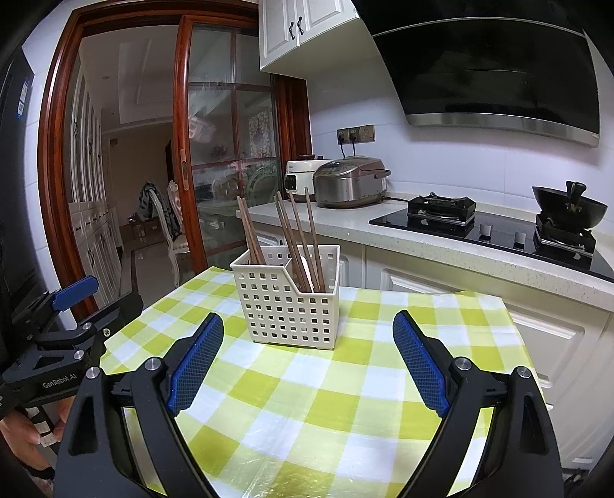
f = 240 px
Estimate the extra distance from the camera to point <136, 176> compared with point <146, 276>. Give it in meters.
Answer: 1.380 m
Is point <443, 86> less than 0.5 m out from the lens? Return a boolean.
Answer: False
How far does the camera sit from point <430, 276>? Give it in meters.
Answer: 0.538 m
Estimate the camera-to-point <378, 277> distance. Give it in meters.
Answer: 0.671 m
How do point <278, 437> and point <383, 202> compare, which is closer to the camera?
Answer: Point <278, 437>
